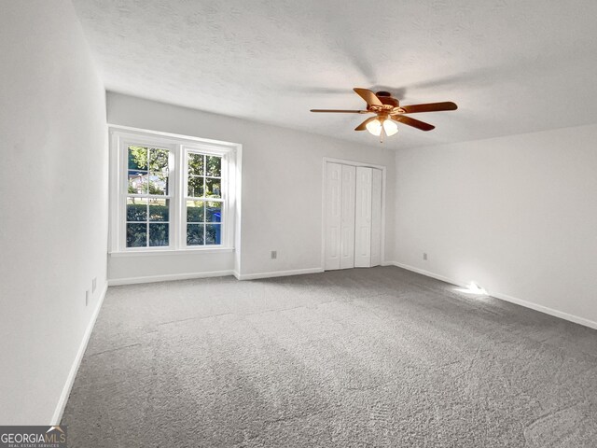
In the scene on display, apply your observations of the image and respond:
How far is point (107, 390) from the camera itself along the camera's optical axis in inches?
71.9

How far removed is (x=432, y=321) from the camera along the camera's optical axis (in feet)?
10.2

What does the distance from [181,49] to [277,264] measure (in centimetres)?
329

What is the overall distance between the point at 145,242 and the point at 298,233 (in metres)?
2.35

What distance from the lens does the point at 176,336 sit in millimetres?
2586

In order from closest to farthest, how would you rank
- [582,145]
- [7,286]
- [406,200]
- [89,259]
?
[7,286]
[89,259]
[582,145]
[406,200]

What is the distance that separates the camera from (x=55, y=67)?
60.9 inches

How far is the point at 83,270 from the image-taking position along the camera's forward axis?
7.52 feet

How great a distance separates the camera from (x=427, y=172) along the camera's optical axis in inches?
206

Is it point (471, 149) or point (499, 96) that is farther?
point (471, 149)

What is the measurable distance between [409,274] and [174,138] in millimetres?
4512

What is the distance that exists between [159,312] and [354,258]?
3.70 meters

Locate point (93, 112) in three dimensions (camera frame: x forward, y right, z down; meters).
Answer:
(2.64, -1.90, -1.03)

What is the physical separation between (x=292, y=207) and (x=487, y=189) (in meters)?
3.00

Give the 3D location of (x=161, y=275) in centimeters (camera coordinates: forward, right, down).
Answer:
(420, -201, 76)

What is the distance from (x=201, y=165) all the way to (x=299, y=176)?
1.60 meters

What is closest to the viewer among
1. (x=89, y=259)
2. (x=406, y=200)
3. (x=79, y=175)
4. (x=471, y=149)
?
(x=79, y=175)

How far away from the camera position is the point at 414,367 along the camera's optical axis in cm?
221

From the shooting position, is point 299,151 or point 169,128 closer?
point 169,128

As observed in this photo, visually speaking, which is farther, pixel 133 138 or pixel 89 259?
pixel 133 138

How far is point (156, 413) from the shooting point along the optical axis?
1.64m

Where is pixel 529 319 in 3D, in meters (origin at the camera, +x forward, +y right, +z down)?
(3.30, 2.67, 1.11)

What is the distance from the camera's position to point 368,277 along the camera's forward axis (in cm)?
491
